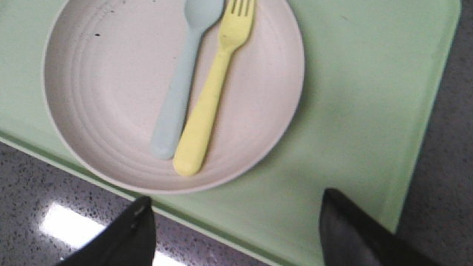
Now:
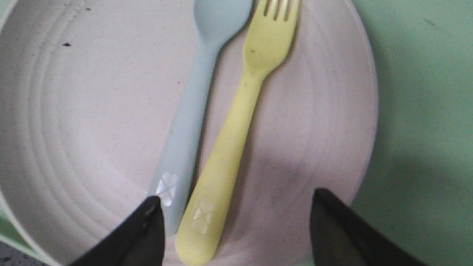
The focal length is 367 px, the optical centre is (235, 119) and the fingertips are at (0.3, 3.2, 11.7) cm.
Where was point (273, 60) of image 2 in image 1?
[238, 41]
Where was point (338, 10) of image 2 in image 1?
[280, 9]
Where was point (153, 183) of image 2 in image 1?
[157, 124]
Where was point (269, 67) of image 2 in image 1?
[235, 45]
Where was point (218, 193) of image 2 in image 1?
[202, 127]
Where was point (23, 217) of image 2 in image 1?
[69, 142]
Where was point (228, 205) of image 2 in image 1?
[209, 135]
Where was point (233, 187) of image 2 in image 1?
[212, 122]
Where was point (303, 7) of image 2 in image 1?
[257, 7]
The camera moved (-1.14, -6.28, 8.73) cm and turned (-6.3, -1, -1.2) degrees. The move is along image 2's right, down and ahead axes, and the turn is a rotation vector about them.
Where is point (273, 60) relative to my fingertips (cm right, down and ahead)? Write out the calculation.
Match in image 1: (238, 41)
Lens distortion: small
Without the rotation = (238, 41) rotated by (6.3, 1, 1.2) degrees = (247, -2)
Shift in y = -2 - 60 = -62 px
Pixels from centre = -2 - 119 = -121 px
Depth = (focal length × move down - pixels from centre × move ahead) / shift = (367 × (-6.28) - (-121) × 8.73) / (-62) = (-2304.76 - (-1056.33)) / (-62) = -1248.43 / (-62) = 20.1 cm
Right of the camera = (x - centre x) × depth / focal length = (273 - 235) × 20.1 / 367 = 2.1 cm
Down from the camera = (y - centre y) × depth / focal length = (60 - 119) × 20.1 / 367 = -3.2 cm
Offset = (right, down, depth) - fingertips = (2.1, -3.2, 20.1) - (0.3, 3.2, 11.7) = (1.8, -6.4, 8.4) cm
Would the fingertips close on that exact spot? no
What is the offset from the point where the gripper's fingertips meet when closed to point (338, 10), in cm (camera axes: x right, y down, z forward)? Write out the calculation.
Match in image 1: (280, 9)
Lens distortion: small
Without the rotation = (280, 9) rotated by (6.3, 1, 1.2) degrees = (291, -36)
Shift in x = 291 - 338 = -47 px
Pixels from centre = 291 - 235 = 56 px
Depth = (focal length × move right - pixels from centre × move ahead) / shift = (367 × (-1.14) - 56 × 8.73) / (-47) = (-418.38 - 488.88) / (-47) = -907.26 / (-47) = 19.3 cm
Right of the camera = (x - centre x) × depth / focal length = (338 - 235) × 19.3 / 367 = 5.4 cm
Down from the camera = (y - centre y) × depth / focal length = (10 - 119) × 19.3 / 367 = -5.7 cm
Offset = (right, down, depth) - fingertips = (5.4, -5.7, 19.3) - (0.3, 3.2, 11.7) = (5.1, -8.9, 7.6) cm
Would the fingertips close on that exact spot? no
